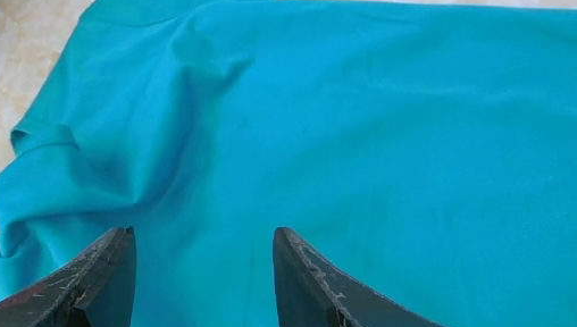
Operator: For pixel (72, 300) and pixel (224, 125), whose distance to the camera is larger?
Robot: pixel (224, 125)
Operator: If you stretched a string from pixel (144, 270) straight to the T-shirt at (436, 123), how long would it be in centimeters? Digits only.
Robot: 21.3
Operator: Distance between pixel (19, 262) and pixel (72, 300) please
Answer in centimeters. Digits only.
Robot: 21.4
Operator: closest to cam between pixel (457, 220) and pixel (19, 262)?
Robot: pixel (19, 262)
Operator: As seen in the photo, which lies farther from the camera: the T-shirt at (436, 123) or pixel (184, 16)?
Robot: pixel (184, 16)
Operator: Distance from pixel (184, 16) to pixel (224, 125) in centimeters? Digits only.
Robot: 11.1
